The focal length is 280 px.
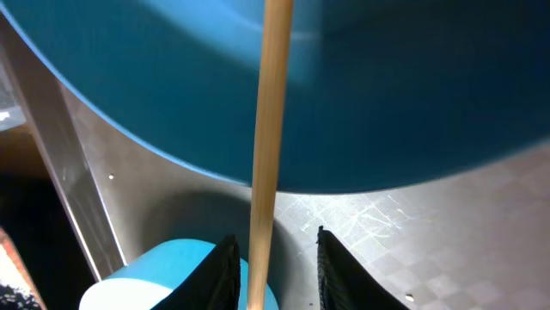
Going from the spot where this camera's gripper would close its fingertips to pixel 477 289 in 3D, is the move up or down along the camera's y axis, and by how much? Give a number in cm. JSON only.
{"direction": "down", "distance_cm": 3.1}

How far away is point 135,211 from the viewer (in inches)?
7.14

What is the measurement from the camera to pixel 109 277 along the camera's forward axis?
13.7cm

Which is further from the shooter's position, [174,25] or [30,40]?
[174,25]

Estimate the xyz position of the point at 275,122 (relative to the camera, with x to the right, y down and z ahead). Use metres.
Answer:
(0.001, -0.008, 0.076)

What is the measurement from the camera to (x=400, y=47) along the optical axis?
0.320 ft

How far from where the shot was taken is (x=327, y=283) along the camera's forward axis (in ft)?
0.234

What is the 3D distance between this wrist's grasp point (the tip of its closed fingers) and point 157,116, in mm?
63

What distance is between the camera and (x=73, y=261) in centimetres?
19.2

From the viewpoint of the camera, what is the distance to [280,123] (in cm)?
7.7

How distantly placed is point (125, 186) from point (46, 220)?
59mm

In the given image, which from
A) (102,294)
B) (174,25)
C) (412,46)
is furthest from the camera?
(102,294)

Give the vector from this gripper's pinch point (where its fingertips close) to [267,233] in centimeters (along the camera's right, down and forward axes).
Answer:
(-0.1, -1.1, -1.2)

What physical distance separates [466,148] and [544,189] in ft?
0.239

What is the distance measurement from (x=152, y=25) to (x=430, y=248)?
15.9cm

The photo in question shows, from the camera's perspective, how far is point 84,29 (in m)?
0.099

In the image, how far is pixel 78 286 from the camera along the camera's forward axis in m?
0.199

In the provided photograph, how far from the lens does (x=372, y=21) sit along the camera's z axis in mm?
101

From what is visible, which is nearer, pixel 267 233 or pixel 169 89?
pixel 267 233

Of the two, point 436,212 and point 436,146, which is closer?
point 436,146

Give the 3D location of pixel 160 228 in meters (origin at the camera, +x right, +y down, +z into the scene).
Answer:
(-0.073, 0.049, 0.181)

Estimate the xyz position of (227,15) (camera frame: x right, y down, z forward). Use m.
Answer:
(-0.019, -0.058, 0.116)

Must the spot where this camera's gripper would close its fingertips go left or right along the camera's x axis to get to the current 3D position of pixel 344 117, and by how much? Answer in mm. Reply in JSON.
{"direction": "right", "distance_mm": 25}

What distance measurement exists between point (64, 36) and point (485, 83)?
133mm

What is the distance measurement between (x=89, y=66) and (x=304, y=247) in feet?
0.422

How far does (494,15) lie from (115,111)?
122 mm

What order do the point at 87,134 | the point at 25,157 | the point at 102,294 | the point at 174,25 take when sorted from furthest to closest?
1. the point at 25,157
2. the point at 87,134
3. the point at 102,294
4. the point at 174,25
